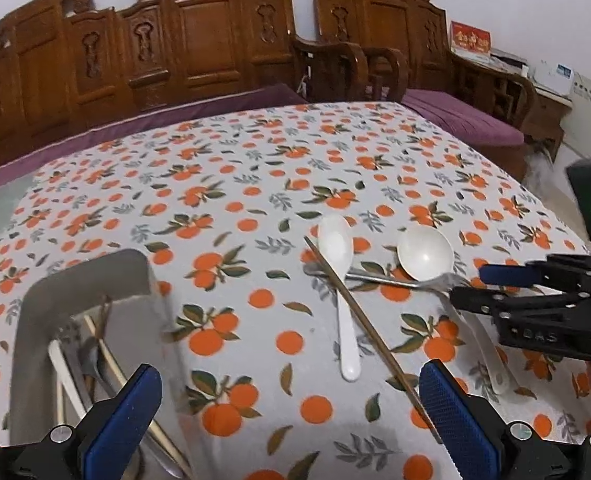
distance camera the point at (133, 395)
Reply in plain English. That's 8.3 cm.
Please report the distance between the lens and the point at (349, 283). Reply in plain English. I'd estimate 27.9 cm.
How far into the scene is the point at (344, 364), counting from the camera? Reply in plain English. Close to 21.6 cm.
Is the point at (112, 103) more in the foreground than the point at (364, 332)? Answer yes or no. No
